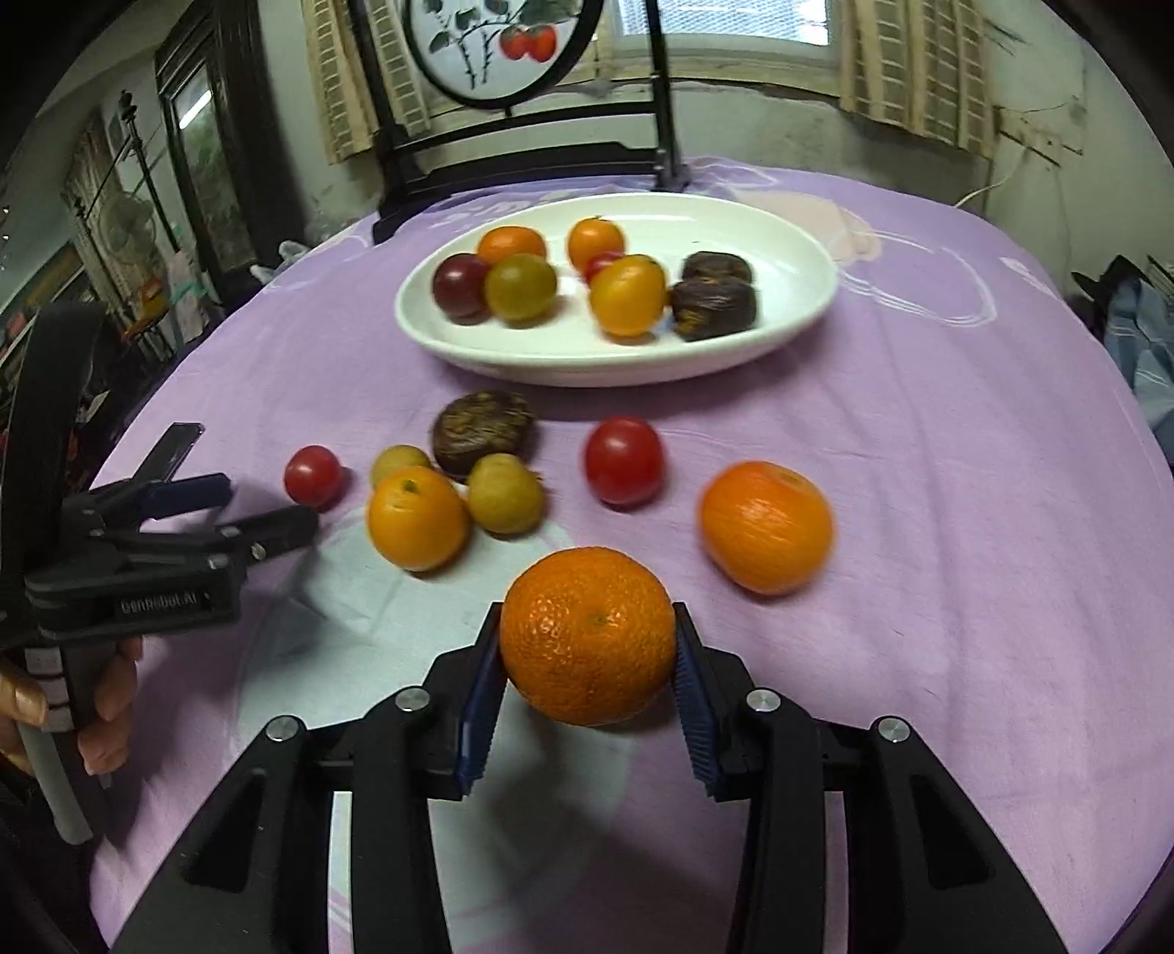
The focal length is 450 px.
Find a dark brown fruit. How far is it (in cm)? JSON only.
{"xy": [481, 434], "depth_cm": 16.3}
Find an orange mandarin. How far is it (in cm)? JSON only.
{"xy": [589, 635], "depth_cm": 9.4}
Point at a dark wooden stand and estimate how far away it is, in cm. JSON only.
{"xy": [514, 177], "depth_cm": 40.8}
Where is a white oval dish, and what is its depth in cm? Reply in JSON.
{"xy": [793, 294], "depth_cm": 21.4}
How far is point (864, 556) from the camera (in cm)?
13.4
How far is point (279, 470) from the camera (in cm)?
20.0
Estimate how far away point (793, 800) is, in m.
0.05
